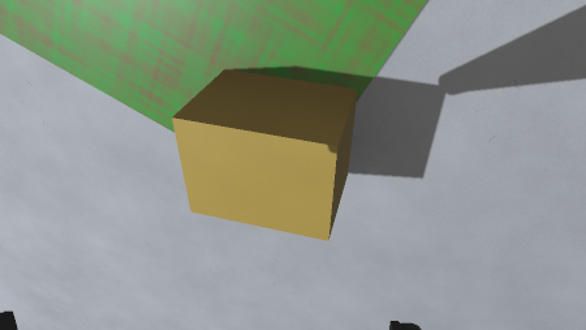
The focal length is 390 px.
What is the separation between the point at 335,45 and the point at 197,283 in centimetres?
19.7

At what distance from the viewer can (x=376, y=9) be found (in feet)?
0.446

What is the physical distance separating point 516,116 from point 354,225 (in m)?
0.092

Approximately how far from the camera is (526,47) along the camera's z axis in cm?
12.9

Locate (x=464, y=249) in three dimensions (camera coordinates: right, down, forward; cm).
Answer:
(8.5, 4.2, 18.9)

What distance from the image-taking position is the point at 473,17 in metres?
0.129

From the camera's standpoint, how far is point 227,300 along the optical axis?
0.907ft

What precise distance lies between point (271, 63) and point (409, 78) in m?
0.055

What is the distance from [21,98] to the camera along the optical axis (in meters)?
0.215

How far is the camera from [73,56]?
0.187 m

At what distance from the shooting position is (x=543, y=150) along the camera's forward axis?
0.486 ft

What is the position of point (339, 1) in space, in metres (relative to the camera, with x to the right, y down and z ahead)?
(0.017, -0.058, 0.138)

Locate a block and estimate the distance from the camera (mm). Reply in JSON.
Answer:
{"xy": [267, 151], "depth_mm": 132}

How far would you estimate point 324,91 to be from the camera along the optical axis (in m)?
0.153
